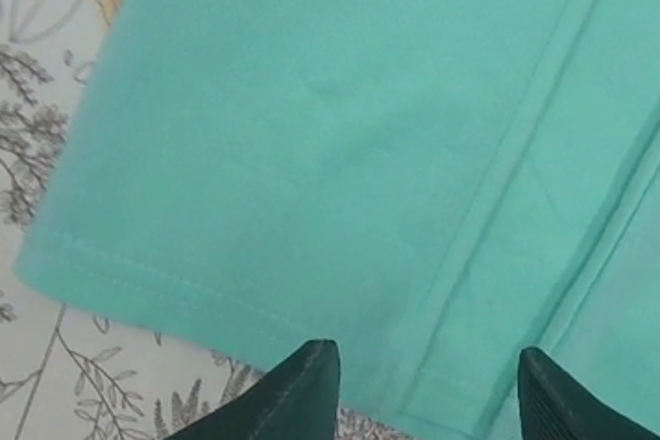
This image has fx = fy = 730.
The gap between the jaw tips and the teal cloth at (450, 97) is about 93 mm.
